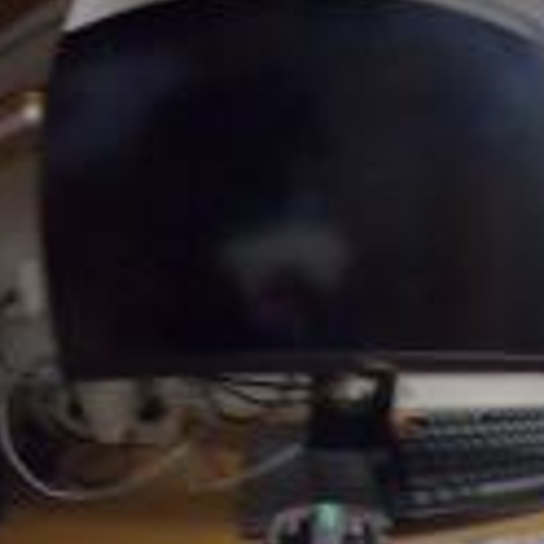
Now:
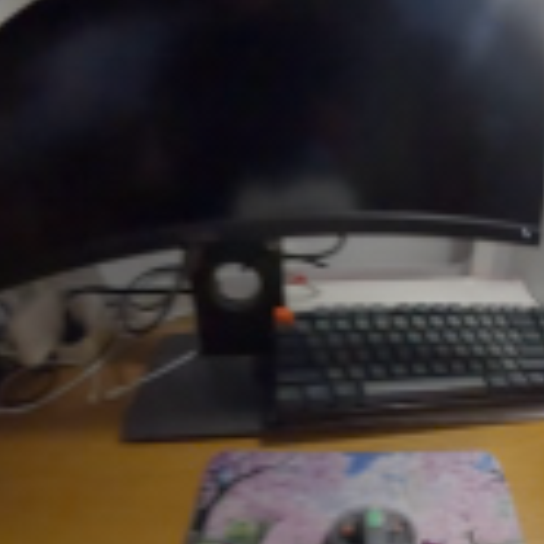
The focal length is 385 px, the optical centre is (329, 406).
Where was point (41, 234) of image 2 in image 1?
[193, 330]
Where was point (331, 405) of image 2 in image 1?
[451, 504]
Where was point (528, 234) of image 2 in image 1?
out of view
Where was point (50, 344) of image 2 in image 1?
[126, 420]
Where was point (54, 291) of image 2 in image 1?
hidden
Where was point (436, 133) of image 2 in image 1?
out of view
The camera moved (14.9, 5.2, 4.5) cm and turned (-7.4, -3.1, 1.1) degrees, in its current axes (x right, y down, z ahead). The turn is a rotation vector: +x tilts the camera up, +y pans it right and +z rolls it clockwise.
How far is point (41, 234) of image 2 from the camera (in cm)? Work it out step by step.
In image 1: (193, 330)
Lens distortion: too large to triangulate
Depth ~ 22.3 cm
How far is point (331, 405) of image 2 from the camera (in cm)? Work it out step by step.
In image 1: (451, 504)
Lens distortion: too large to triangulate
Depth ~ 32.9 cm
